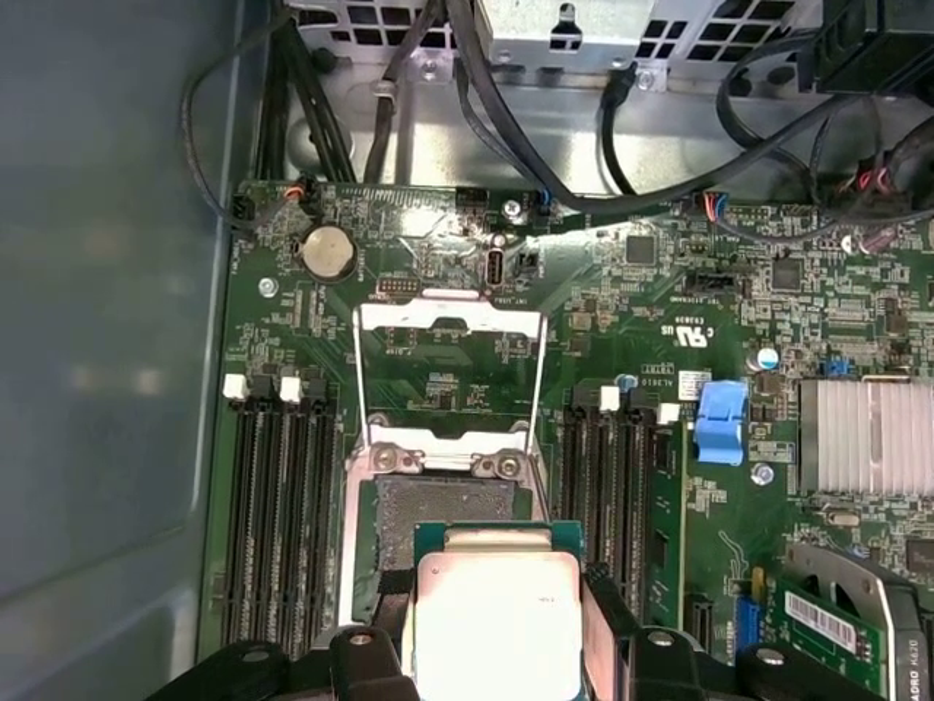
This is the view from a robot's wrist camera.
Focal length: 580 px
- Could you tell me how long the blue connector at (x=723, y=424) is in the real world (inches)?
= 1.2
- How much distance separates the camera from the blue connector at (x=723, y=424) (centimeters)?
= 21.8
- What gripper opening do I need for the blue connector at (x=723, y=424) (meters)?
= 0.018
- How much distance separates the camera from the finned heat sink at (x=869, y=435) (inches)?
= 8.2
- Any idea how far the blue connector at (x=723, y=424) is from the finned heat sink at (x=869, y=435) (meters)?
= 0.051
